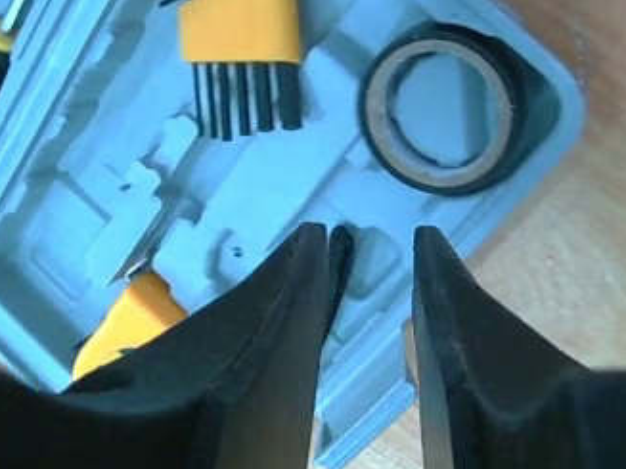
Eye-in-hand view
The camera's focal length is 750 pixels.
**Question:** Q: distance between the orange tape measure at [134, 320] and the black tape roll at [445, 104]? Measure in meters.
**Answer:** 0.119

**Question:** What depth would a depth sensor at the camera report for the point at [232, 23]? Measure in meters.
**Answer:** 0.197

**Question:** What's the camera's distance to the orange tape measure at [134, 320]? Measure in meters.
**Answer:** 0.242

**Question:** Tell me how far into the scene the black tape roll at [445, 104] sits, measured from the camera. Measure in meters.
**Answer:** 0.188

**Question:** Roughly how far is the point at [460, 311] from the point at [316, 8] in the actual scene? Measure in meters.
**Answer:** 0.126

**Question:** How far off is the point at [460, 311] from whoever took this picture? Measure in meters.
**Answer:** 0.099

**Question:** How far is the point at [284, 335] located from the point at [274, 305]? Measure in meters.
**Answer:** 0.004

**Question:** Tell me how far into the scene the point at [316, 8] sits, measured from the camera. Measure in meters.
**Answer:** 0.200

